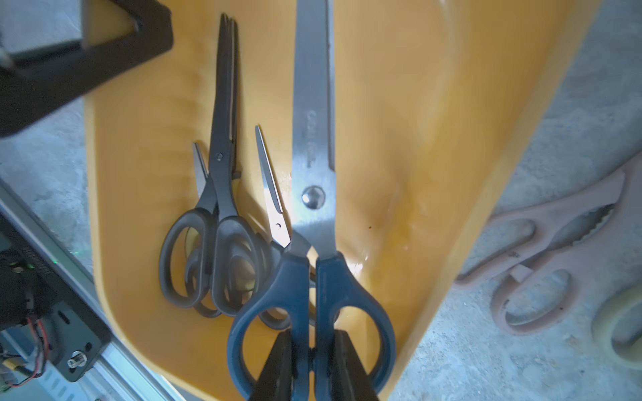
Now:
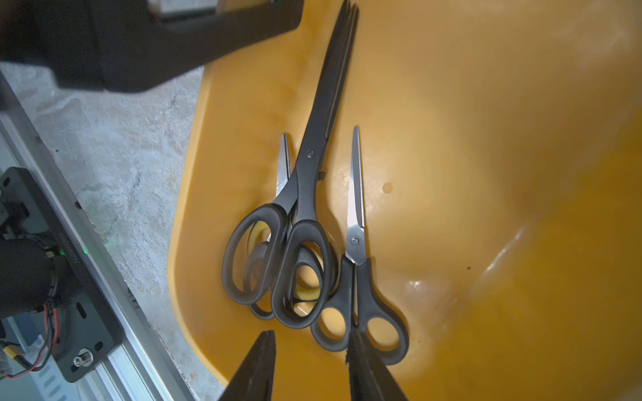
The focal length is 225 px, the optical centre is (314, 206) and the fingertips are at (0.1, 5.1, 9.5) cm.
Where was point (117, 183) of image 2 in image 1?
[67, 188]
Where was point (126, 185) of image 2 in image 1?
[75, 188]
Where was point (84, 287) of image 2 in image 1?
[61, 296]
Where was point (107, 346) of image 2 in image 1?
[96, 346]
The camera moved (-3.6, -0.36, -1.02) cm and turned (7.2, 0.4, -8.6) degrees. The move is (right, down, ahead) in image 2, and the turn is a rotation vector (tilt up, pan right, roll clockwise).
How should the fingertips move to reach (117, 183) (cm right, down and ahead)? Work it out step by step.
In image 1: (67, 188)
Lens distortion: small
Corrected for the turn = (67, 188) rotated by (-7.2, -0.4, 8.6) degrees = (70, 180)
Shift in x = 70 − 117 = -47 px
Pixels from centre = 70 − 314 = -244 px
Depth = (focal length × move right − pixels from centre × move ahead) / shift = (225 × (-3.6) − (-244) × (-1.02)) / (-47) = (-810 − 248.88) / (-47) = -1058.88 / (-47) = 22.5 cm
Right of the camera ≈ -19.7 cm
Down from the camera ≈ -2.1 cm
From the fingertips = (right, down, depth) − fingertips = (-19.7, -2.1, 22.5) − (0.1, 5.1, 9.5) = (-19.8, -7.2, 13.0) cm
Is that point where the fingertips would close? no
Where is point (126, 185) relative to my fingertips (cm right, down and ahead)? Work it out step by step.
In image 1: (75, 188)
Lens distortion: small
Corrected for the turn = (75, 188) rotated by (-7.2, -0.4, 8.6) degrees = (78, 181)
Shift in x = 78 − 126 = -48 px
Pixels from centre = 78 − 314 = -236 px
Depth = (focal length × move right − pixels from centre × move ahead) / shift = (225 × (-3.6) − (-236) × (-1.02)) / (-48) = (-810 − 240.72) / (-48) = -1050.72 / (-48) = 21.9 cm
Right of the camera = (x − centre x) × depth / focal length = (126 − 314) × 21.9 / 225 = -18.3 cm
Down from the camera = (y − centre y) × depth / focal length = (185 − 206) × 21.9 / 225 = -2.0 cm
From the fingertips = (right, down, depth) − fingertips = (-18.3, -2.0, 21.9) − (0.1, 5.1, 9.5) = (-18.4, -7.1, 12.4) cm
Is that point where the fingertips would close? no
